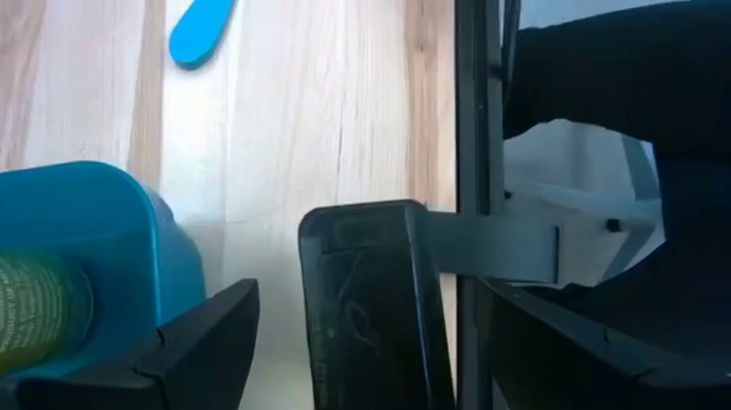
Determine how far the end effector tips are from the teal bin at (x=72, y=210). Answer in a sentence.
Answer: The teal bin at (x=72, y=210) lies roughly 0.102 m from the fingertips.
